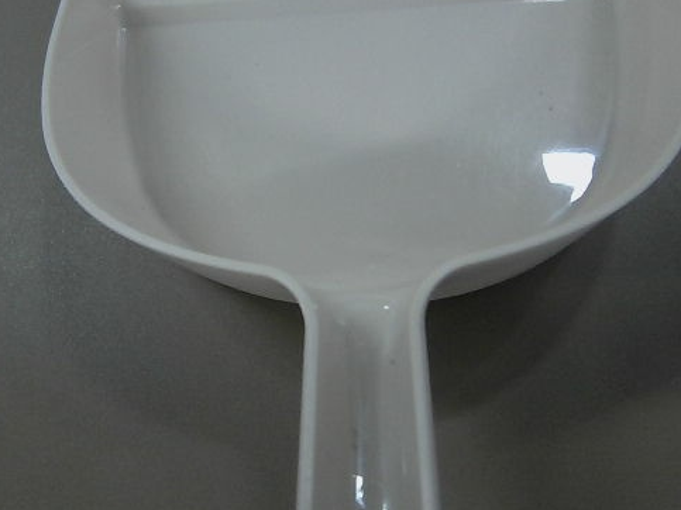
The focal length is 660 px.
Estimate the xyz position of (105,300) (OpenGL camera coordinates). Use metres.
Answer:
(-0.088, -0.017, -0.247)

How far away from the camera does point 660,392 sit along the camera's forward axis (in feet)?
0.717

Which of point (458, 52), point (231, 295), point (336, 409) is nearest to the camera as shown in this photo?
point (336, 409)

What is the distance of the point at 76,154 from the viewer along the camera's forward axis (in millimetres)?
225

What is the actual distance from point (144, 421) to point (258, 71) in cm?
14.6

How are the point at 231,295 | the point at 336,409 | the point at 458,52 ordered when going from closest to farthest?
the point at 336,409, the point at 231,295, the point at 458,52

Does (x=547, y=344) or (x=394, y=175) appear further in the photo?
(x=394, y=175)

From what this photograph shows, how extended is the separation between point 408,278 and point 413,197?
3.3cm

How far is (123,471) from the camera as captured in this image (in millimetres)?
226

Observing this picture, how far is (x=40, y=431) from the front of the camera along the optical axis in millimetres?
233

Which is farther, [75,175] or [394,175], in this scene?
[394,175]

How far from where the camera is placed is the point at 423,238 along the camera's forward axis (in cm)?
24.3

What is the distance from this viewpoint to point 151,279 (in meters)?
0.248

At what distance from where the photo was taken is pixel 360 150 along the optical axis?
0.257 metres

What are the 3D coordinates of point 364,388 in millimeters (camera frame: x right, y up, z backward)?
(6, -35, -174)

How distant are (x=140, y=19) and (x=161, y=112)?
0.049 m

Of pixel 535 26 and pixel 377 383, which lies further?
pixel 535 26

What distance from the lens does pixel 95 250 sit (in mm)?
254

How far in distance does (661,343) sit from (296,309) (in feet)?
0.416

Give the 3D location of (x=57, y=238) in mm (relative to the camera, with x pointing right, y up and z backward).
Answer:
(-111, 6, -257)

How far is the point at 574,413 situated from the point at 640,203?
3.23 inches

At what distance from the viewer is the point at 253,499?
0.219 metres

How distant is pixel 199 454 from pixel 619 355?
0.481 ft
